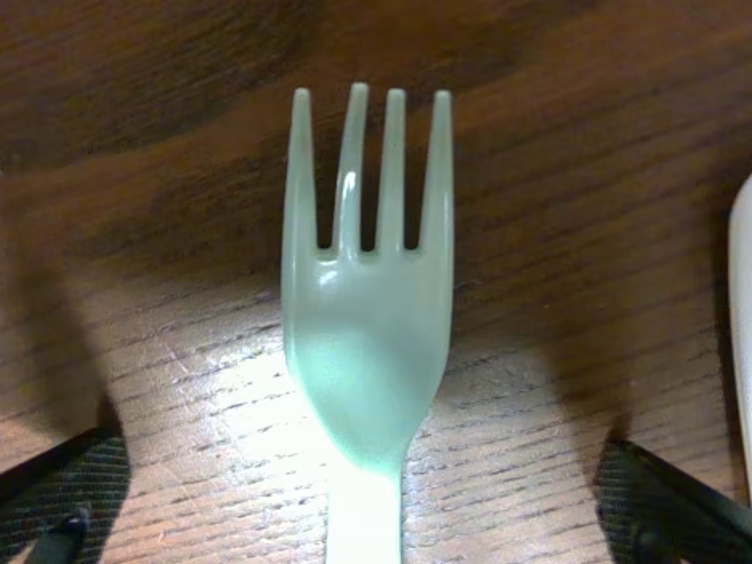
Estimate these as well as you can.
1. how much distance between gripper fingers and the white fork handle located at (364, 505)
About 1 cm
